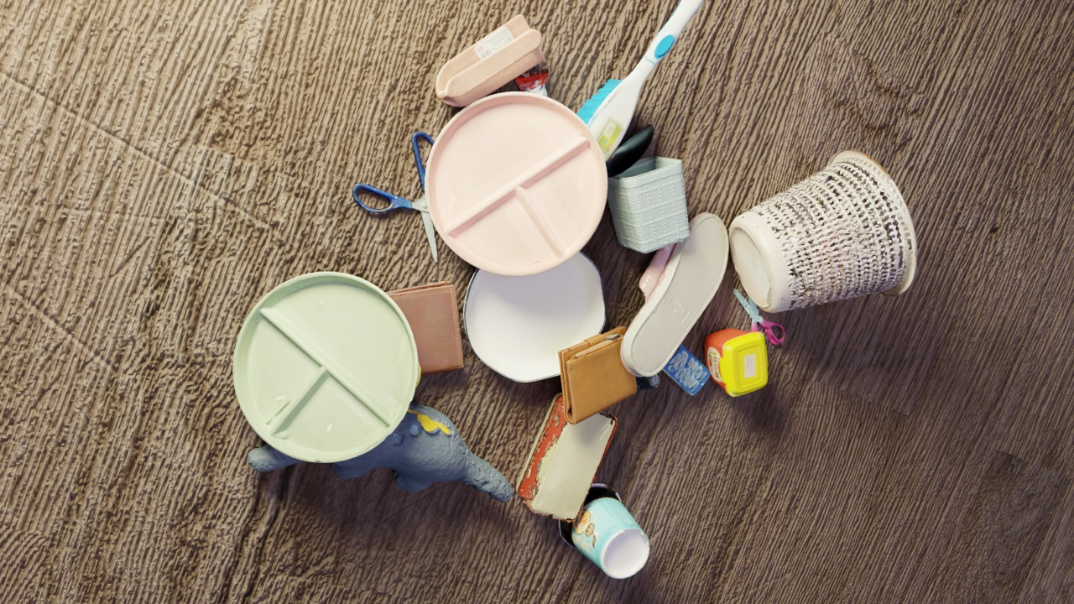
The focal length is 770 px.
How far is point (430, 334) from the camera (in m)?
1.001
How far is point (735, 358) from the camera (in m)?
1.136
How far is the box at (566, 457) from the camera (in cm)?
110.7
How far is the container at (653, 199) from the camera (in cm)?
106.9
